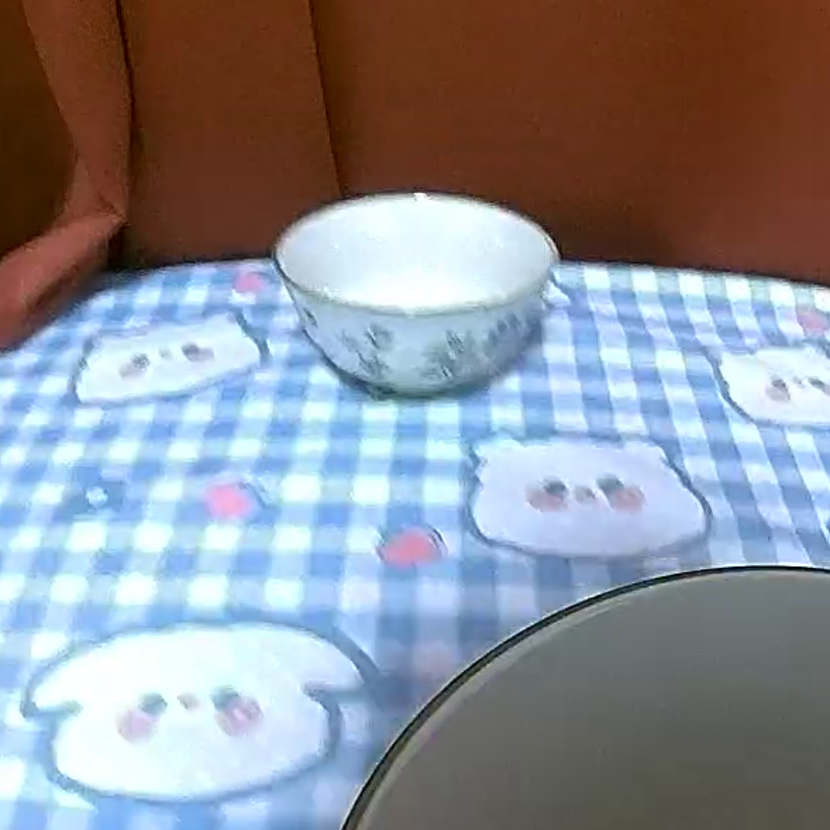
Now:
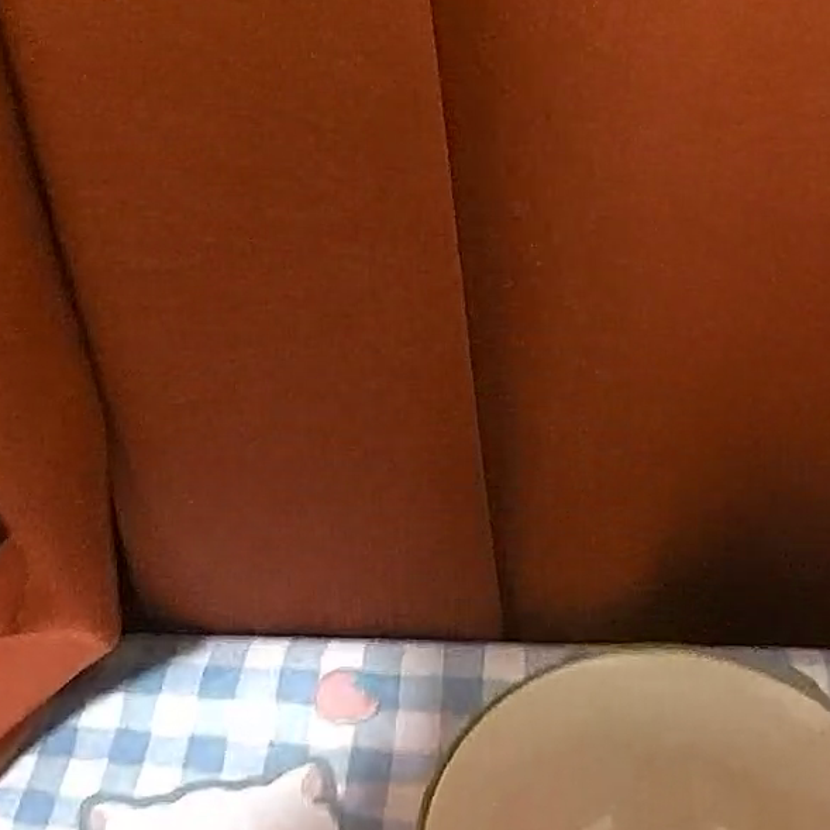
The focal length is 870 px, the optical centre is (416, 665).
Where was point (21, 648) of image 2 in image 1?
[69, 233]
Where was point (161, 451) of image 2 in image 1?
[163, 116]
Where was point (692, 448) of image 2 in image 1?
[451, 111]
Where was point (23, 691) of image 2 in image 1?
[69, 253]
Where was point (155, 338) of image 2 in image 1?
[168, 51]
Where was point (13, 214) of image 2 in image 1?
out of view
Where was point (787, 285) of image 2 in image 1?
[486, 16]
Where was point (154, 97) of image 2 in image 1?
out of view
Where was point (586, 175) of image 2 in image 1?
out of view
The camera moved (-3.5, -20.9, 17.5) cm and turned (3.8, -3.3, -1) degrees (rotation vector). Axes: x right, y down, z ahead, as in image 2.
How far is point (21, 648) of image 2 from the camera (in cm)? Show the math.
Same point in image 1: (69, 233)
Lens distortion: too large to triangulate
Depth ≈ 25.5 cm
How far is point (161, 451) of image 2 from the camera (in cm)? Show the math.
Same point in image 1: (163, 116)
Lens distortion: too large to triangulate
Depth ≈ 23.4 cm
